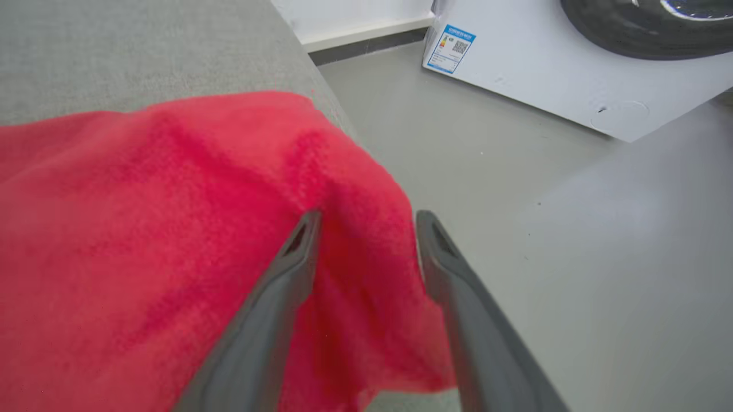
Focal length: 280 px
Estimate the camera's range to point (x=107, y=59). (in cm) 14.8 cm.
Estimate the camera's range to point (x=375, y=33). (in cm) 62.2 cm.
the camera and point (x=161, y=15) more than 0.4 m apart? No.
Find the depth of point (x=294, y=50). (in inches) 8.1 in.
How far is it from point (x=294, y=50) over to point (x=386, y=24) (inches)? 20.3 in.
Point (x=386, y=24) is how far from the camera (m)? 0.621 m.
